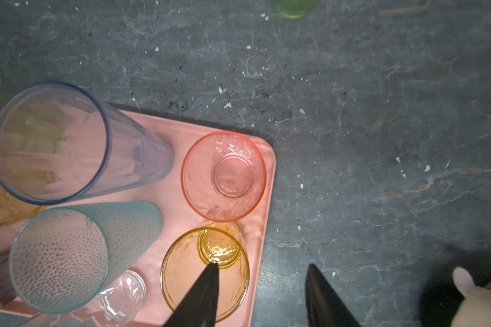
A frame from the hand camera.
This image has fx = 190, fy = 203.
1. If the gripper's lateral error is its position minus the plush toy near x=478, y=314's, with rightward positive in the camera view, is that error negative or positive?
A: positive
B: negative
B: negative
2. If you stood beside the camera facing the same way as the lens, which side is the plush toy near x=478, y=314 on, right or left?
A: left
B: right
B: right
